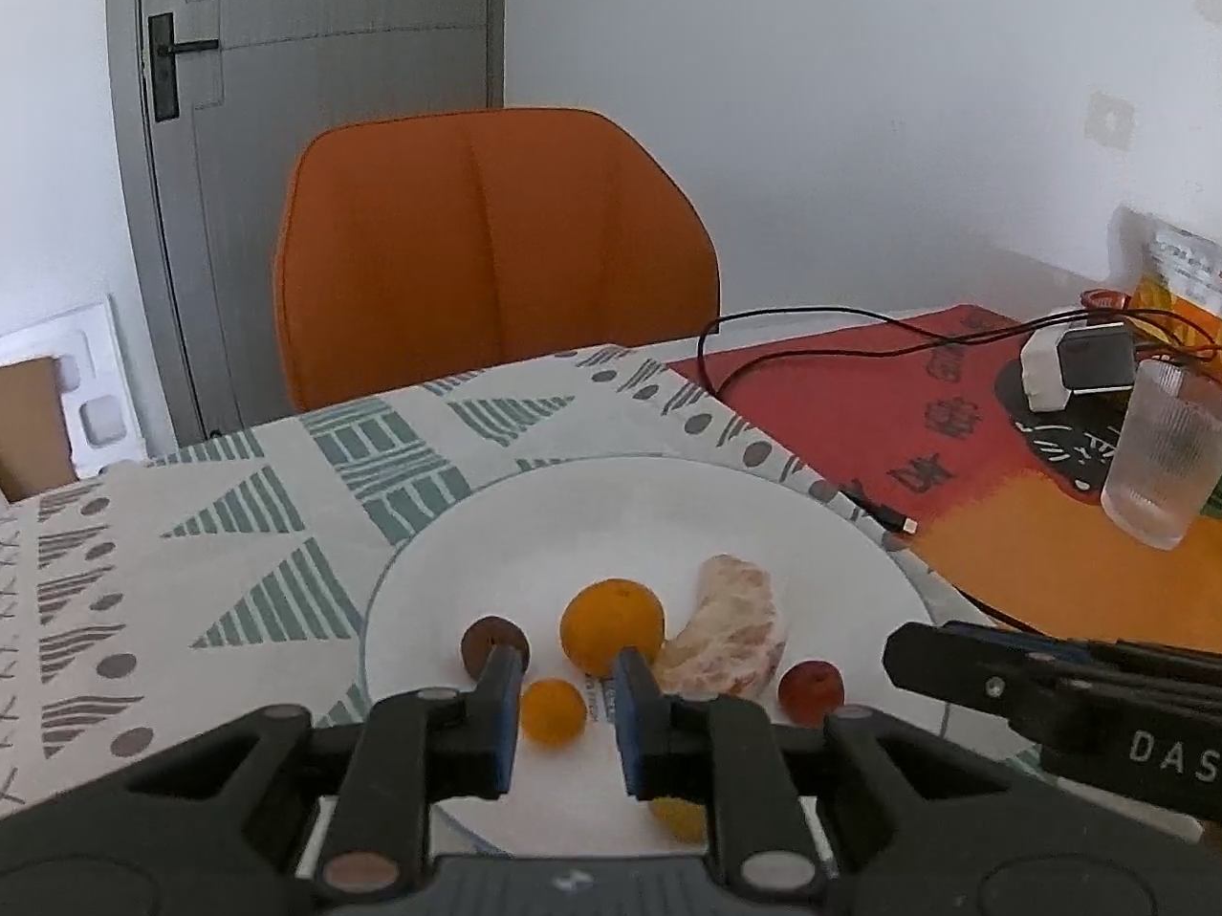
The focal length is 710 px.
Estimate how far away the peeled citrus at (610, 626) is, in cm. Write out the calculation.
True span ≈ 3.8 cm
Edge pixels: (560, 643), (662, 609)
Span in pixels = √((662 − 560)² + (643 − 609)²) = 108 px
Depth = focal length × true span / span in pixels = 710 × 3.8 / 108 = 25.0 cm
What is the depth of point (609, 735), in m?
0.244
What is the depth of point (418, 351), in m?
0.664
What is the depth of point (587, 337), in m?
0.765
